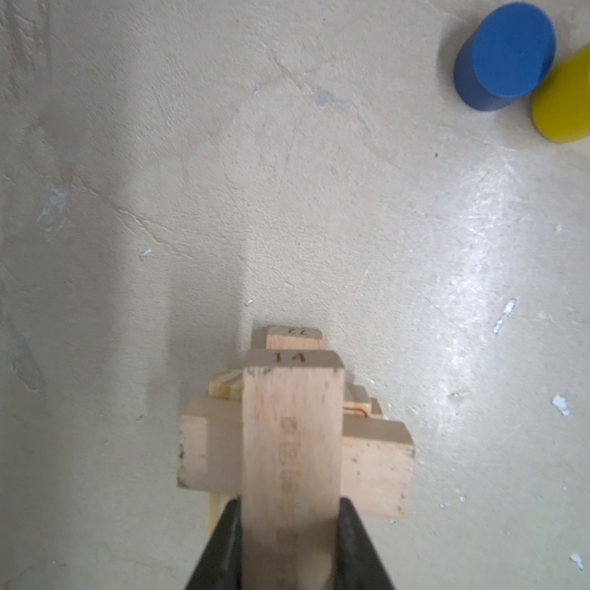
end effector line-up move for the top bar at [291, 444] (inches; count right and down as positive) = 0.0, -0.8
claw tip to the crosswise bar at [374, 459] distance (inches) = 1.2
